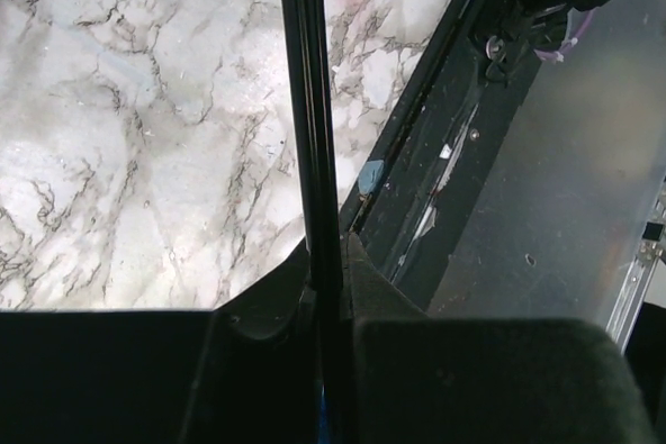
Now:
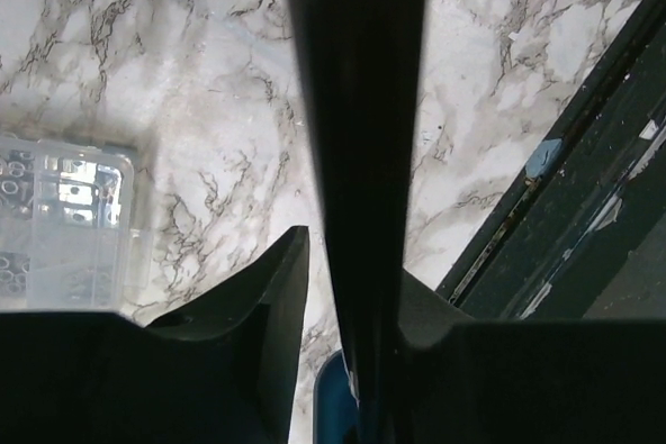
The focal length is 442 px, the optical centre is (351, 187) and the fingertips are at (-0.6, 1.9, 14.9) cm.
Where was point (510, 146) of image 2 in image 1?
[342, 162]
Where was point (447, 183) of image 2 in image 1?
[292, 195]
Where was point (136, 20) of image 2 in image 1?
out of view
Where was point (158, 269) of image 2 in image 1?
out of view
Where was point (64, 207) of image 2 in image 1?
out of view
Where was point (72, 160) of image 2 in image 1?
out of view
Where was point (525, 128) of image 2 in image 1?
[354, 146]
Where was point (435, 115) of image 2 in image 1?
[277, 131]
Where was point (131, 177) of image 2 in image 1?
out of view
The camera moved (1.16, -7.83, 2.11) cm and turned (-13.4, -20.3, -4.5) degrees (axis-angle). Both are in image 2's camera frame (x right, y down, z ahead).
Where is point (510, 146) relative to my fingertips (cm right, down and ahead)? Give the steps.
In image 1: (342, 162)
Lens distortion: small
Without the rotation = (342, 162) rotated by (13.4, 20.3, 4.5) degrees = (515, 55)
Shift in y = 55 - 146 = -91 px
Pixels from centre = 55 - 187 = -132 px
Depth = (focal length * move down - pixels from centre * move ahead) / shift = (442 * (-7.83) - (-132) * 2.11) / (-91) = (-3460.86 - (-278.52)) / (-91) = -3182.34 / (-91) = 35.0 cm
Right of the camera = (x - centre x) * depth / focal length = (510 - 351) * 35.0 / 442 = 12.6 cm
Down from the camera = (y - centre y) * depth / focal length = (146 - 187) * 35.0 / 442 = -3.2 cm
From the fingertips = (right, down, depth) - fingertips = (12.6, -3.2, 35.0) - (-0.6, 1.9, 14.9) = (13.2, -5.1, 20.1) cm
Between the fingers? no
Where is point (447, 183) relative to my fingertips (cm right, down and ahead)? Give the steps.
In image 1: (292, 195)
Lens distortion: small
Without the rotation = (292, 195) rotated by (13.4, 20.3, 4.5) degrees = (455, 90)
Shift in y = 90 - 183 = -93 px
Pixels from centre = 90 - 187 = -97 px
Depth = (focal length * move down - pixels from centre * move ahead) / shift = (442 * (-7.83) - (-97) * 2.11) / (-93) = (-3460.86 - (-204.67)) / (-93) = -3256.19 / (-93) = 35.0 cm
Right of the camera = (x - centre x) * depth / focal length = (447 - 351) * 35.0 / 442 = 7.6 cm
Down from the camera = (y - centre y) * depth / focal length = (183 - 187) * 35.0 / 442 = -0.3 cm
From the fingertips = (right, down, depth) - fingertips = (7.6, -0.3, 35.0) - (-0.6, 1.9, 14.9) = (8.2, -2.2, 20.1) cm
Between the fingers? no
